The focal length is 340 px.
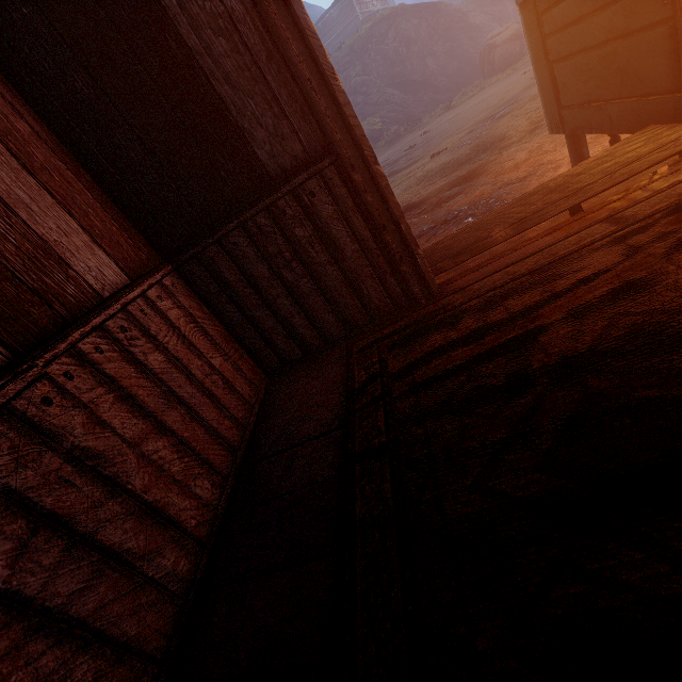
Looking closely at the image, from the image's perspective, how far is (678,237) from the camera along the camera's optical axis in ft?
3.82

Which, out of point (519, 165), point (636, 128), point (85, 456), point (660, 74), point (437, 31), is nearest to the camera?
point (85, 456)

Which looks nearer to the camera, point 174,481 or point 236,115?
point 174,481

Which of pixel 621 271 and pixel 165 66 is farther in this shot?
pixel 165 66

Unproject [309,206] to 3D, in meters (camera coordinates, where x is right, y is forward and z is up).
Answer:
(-0.14, 1.56, 0.62)

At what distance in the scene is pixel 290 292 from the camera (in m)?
1.79

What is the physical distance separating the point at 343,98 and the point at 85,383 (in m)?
1.38

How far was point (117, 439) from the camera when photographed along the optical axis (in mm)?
1105

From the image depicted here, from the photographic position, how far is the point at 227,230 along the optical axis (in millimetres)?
1632

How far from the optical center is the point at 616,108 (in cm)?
206

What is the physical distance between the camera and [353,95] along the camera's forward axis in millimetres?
28156

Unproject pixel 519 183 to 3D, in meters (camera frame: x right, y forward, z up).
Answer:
(2.65, 5.05, 2.33)

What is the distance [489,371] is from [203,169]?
4.83 ft

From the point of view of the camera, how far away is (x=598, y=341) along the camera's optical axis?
3.32 feet

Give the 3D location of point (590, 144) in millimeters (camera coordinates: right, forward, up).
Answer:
(3504, 4781, 2757)

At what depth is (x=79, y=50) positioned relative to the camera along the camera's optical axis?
1.33 m

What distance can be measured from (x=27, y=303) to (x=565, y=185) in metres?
2.46

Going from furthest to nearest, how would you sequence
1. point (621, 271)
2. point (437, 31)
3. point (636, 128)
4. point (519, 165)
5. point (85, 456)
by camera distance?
point (437, 31)
point (519, 165)
point (636, 128)
point (621, 271)
point (85, 456)

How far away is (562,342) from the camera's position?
3.54ft

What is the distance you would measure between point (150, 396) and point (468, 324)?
128 cm

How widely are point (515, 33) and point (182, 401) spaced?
1073 inches

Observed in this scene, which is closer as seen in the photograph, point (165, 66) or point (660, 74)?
point (165, 66)

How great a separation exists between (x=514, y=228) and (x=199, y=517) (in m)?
1.96
